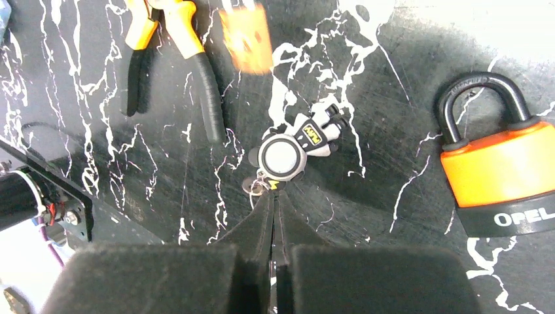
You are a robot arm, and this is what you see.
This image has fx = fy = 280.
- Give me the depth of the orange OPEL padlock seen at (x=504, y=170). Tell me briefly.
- About 118 millimeters from the camera.
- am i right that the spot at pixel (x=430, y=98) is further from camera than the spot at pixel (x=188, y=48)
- No.
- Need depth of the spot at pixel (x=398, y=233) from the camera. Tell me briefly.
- About 172 millimeters.
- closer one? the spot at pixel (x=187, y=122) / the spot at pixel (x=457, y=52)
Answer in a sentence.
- The spot at pixel (x=457, y=52) sits closer.
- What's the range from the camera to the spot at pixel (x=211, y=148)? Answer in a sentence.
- It's about 215 millimeters away.
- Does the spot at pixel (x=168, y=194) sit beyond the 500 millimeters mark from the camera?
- No.
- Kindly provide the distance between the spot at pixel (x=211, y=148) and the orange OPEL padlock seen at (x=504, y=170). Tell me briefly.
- Looks like 175 millimeters.
